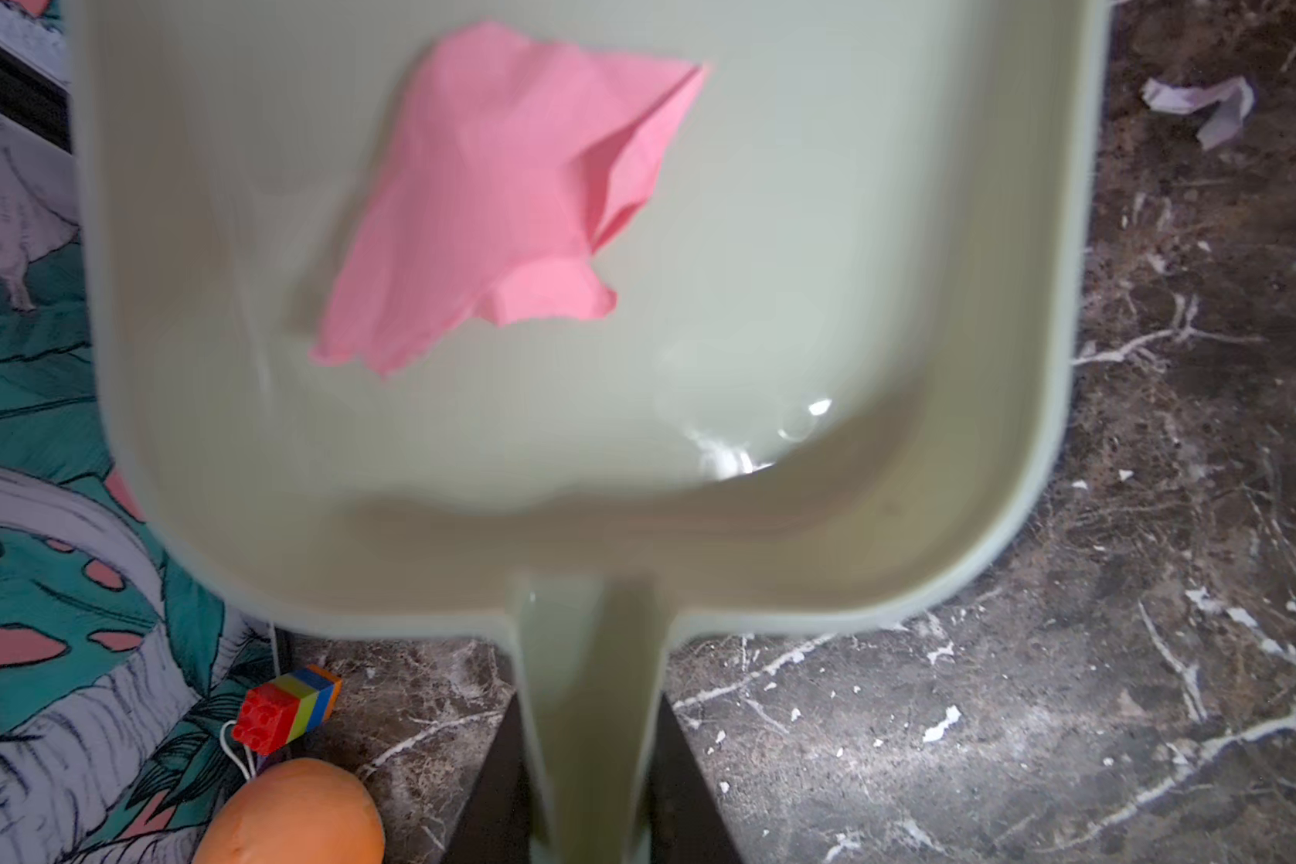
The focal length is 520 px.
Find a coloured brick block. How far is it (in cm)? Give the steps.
Position in the image: (287, 706)
Edge pixels: (269, 680), (302, 736)
Span in the image = √((302 − 269)² + (736 − 680)²) = 65 px
Real span ≈ 4.7 cm
Distance from the camera = focal length × real span / span in the image = 520 × 4.7 / 65 = 37.6 cm
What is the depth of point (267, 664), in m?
0.48
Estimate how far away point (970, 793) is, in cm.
34.6
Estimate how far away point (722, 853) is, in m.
0.06
